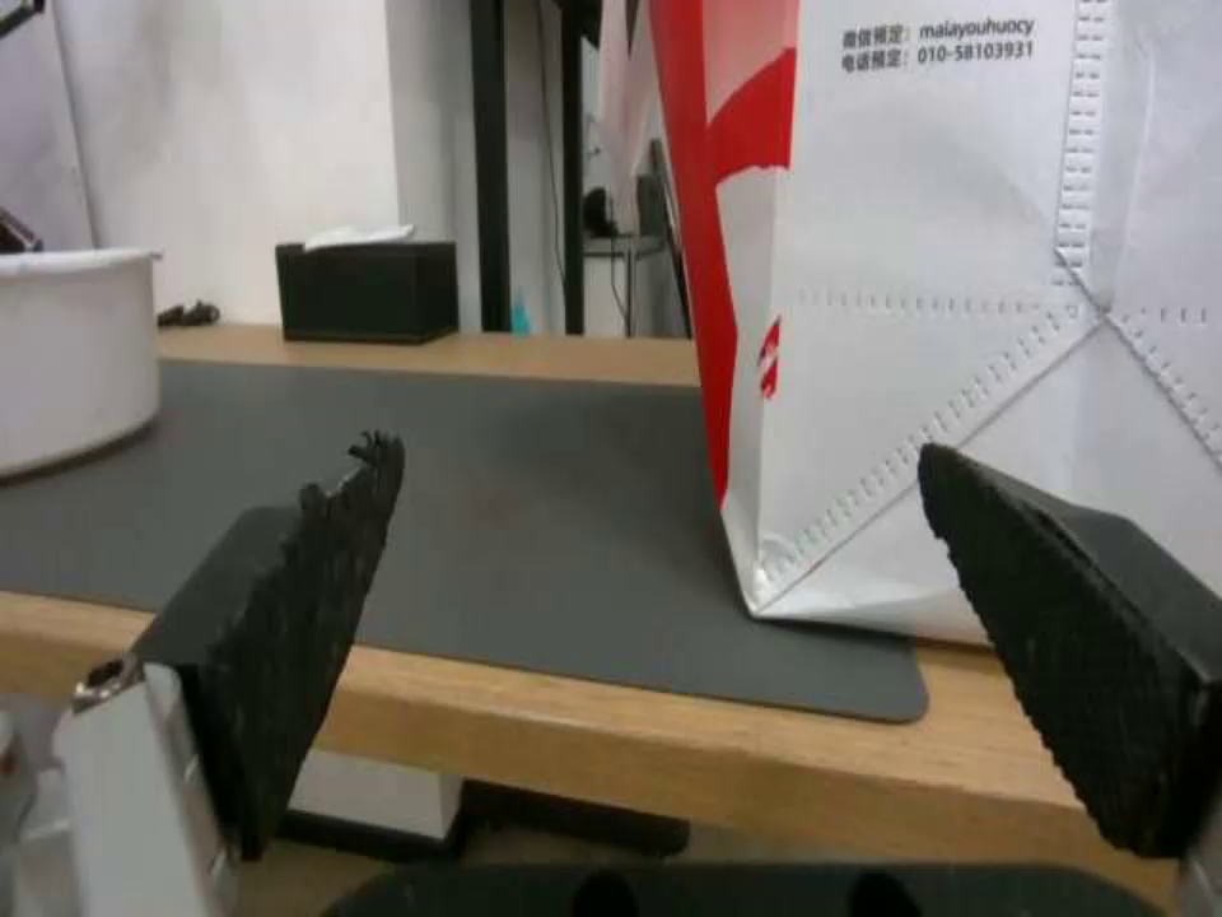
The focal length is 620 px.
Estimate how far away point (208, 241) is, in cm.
95.1
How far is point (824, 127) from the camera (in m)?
0.229
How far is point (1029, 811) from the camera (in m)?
0.207
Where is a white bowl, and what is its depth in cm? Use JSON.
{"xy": [78, 322], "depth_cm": 38.1}
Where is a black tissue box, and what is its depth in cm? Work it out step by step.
Position in the image: (392, 291)
Endpoints: (280, 292), (456, 292)
Size in pixels = 456 - 280 = 176 px
True size ≈ 22.3 cm
Distance = focal length × true size / size in pixels = 620 × 22.3 / 176 = 78.6 cm
